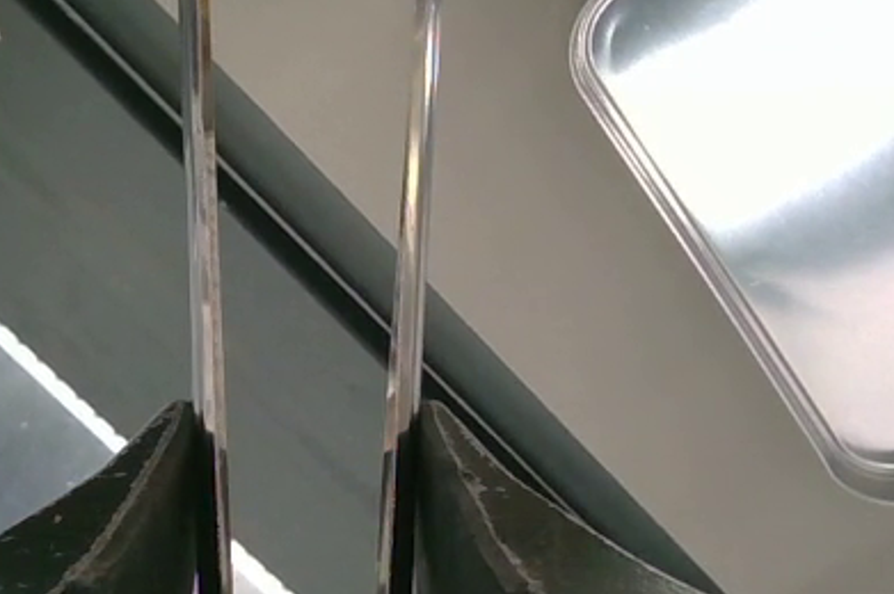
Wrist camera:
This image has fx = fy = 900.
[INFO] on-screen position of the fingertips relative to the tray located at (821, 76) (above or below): Below.
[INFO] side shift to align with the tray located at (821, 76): 5.3 inches to the right.
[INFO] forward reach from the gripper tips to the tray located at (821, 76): 4.5 inches.
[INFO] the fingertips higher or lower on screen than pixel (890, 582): Higher.
